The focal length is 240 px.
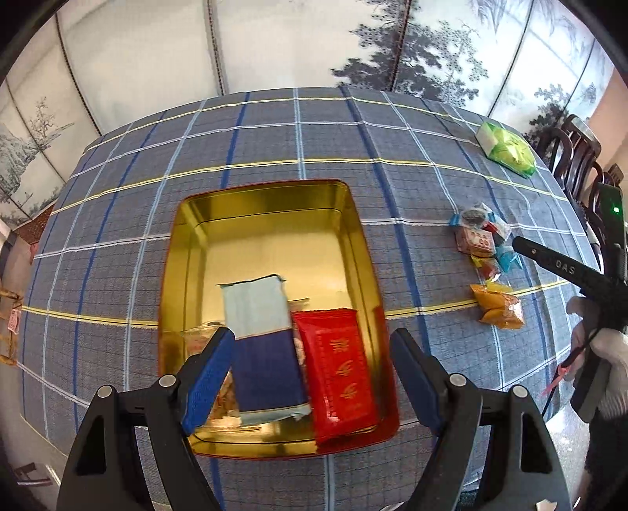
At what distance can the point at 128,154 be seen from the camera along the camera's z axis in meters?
0.336

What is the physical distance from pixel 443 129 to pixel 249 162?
1.286 feet

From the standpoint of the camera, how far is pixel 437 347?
0.208 meters

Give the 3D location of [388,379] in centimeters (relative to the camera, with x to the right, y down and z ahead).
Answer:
(5.7, 8.3, 16.0)

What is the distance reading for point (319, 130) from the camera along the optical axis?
13.73 inches

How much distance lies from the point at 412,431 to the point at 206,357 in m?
0.199

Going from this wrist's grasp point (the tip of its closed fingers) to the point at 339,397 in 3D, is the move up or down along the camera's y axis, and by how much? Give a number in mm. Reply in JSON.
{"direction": "down", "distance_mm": 65}

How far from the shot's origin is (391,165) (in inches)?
12.45

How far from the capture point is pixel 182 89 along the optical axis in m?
0.490

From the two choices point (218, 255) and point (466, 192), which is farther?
point (466, 192)

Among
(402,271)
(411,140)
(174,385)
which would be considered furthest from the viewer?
(411,140)

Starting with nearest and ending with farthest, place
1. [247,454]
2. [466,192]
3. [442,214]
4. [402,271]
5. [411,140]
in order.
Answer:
[247,454], [402,271], [442,214], [466,192], [411,140]

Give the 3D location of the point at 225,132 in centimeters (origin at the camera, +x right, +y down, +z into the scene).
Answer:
(-14.8, -22.9, 34.6)

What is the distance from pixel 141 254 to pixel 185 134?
0.825ft

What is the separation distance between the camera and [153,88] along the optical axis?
45.1 cm

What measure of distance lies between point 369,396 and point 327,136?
1.160ft

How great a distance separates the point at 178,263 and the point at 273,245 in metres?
0.100

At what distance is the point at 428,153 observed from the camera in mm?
340

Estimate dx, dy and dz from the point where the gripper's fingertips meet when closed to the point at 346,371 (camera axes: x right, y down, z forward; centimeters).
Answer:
(2.8, 4.8, 4.8)

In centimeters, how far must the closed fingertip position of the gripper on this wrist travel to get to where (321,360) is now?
5.6

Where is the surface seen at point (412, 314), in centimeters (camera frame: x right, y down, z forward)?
(9.9, 4.7, 22.3)

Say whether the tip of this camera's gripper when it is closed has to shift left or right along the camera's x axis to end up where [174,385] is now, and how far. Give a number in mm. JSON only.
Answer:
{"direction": "left", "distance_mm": 48}

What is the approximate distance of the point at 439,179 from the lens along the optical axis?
1.021 feet

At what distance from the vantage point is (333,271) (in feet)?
0.793

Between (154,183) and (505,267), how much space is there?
0.503m

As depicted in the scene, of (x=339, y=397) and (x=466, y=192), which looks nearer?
(x=339, y=397)
